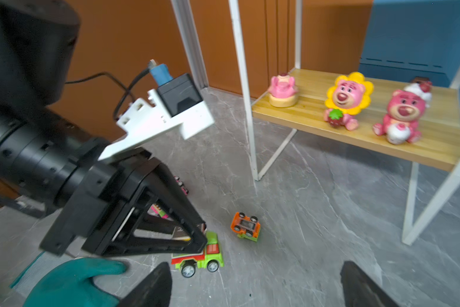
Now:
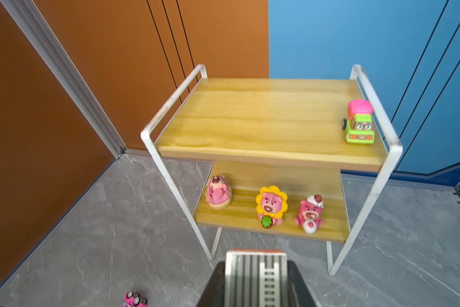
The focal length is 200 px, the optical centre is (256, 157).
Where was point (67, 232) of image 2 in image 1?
hidden
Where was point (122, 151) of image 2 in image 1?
[204, 86]
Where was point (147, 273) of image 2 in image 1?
[196, 172]
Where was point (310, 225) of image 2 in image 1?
[400, 127]
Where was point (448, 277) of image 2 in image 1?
out of view
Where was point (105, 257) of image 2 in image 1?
[167, 151]
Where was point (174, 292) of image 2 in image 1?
[214, 194]
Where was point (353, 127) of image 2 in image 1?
out of view
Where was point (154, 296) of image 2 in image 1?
[195, 190]
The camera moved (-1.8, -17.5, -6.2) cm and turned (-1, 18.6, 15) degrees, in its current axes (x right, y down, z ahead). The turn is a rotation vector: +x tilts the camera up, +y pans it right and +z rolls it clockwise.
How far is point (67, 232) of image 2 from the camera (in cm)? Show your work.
In image 1: hidden, so can't triangulate
Estimated depth ~ 55.8 cm
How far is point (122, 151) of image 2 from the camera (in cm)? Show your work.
In image 1: (204, 86)
Lens distortion: small, but non-square pixels can throw off triangulation
Estimated depth ~ 81.2 cm
